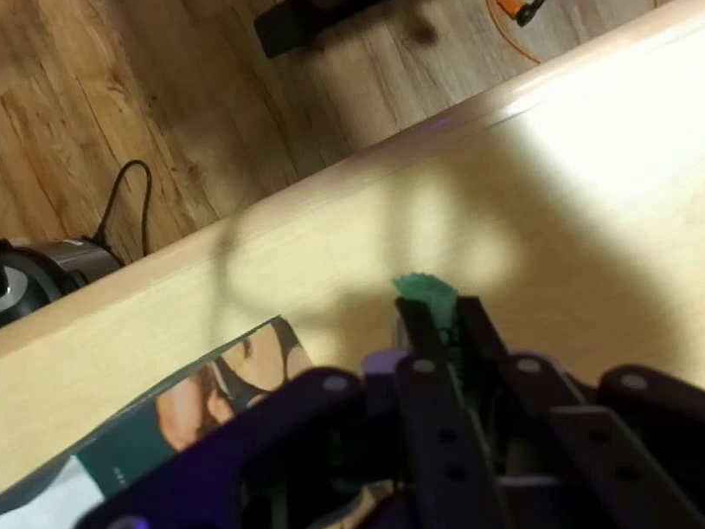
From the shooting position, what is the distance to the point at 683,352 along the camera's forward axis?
0.442m

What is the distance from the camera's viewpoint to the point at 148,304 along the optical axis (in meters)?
0.523

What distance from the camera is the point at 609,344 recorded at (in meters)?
0.451

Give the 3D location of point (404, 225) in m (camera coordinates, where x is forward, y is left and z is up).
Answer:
(0.468, -0.038, 0.028)

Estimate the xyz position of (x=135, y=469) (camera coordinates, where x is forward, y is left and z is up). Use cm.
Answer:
(26.8, 9.4, -8.8)

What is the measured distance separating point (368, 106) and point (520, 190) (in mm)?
831

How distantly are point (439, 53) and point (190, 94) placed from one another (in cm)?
51.0

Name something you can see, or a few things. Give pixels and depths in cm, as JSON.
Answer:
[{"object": "green sachet", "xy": [426, 287], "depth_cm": 17.0}]

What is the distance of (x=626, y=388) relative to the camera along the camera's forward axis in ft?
0.399

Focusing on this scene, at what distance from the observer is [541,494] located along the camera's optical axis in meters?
0.095

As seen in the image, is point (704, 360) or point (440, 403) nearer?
point (440, 403)

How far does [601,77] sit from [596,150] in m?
0.047

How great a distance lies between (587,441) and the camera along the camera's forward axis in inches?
3.85

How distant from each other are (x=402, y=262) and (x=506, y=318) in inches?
3.35

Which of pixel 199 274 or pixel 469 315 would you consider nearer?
pixel 469 315

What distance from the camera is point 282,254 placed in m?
0.492

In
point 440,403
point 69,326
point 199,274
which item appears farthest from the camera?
point 69,326

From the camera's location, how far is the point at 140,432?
0.924 feet
